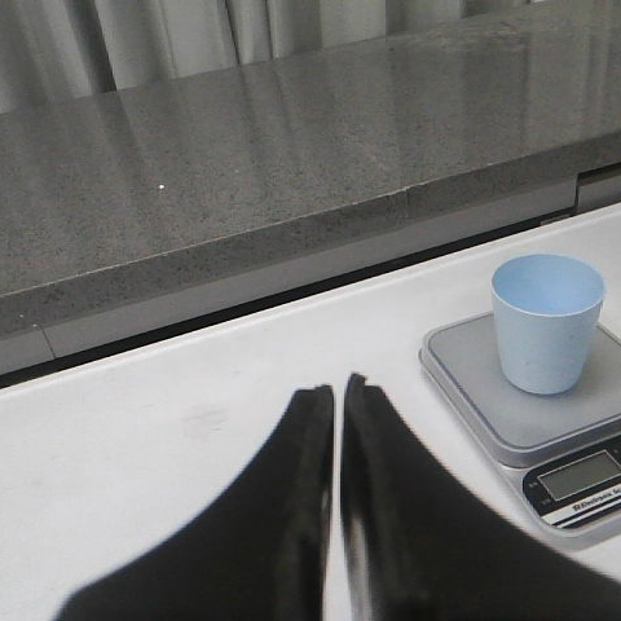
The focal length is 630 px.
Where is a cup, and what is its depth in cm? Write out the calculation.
Pixel: (547, 296)
Edges: (548, 254), (548, 393)
Span in pixels = 393 - 254 = 139 px
Actual span ≈ 10.1 cm
Distance = focal length · actual span / span in pixels = 630 · 10.1 / 139 = 45.8 cm
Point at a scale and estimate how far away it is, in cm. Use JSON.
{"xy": [602, 456], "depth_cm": 43.5}
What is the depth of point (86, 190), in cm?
73.6
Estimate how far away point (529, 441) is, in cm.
43.4
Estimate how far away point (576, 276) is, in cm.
45.4
